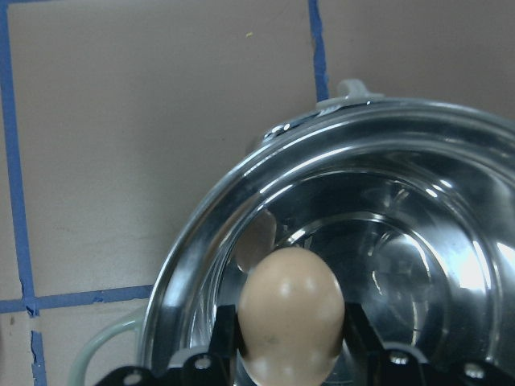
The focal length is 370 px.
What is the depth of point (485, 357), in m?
0.227
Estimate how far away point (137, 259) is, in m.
0.278
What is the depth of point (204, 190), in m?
0.278
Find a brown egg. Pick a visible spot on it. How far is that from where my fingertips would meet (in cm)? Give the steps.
Where the fingertips would meet: at (288, 327), depth ≈ 16.0 cm
Brown egg: at (292, 305), depth ≈ 14.1 cm
Forward = object depth - fingertip depth = 14.1 - 16.0 = -1.9 cm
Right of the fingertips ≈ 0.0 cm
Down from the fingertips ≈ -1.5 cm
Straight-line distance = √(forward² + right² + down²) = √((-1.9)² + 0.0² + (-1.5)²) = 2.4 cm
